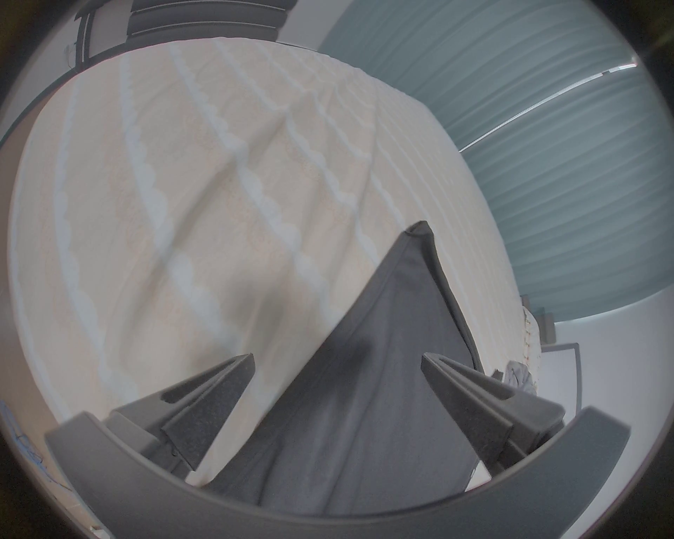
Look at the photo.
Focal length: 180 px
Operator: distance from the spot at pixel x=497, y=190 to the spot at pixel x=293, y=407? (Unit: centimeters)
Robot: 159.2 cm.
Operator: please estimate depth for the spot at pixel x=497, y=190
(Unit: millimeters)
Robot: 960 mm.
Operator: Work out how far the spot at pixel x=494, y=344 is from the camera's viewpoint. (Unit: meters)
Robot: 0.362 m.
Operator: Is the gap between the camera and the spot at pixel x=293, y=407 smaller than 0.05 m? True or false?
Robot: False.
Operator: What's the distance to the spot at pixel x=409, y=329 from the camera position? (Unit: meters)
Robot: 0.178 m.
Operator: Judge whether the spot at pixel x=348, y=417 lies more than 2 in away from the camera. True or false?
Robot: True.
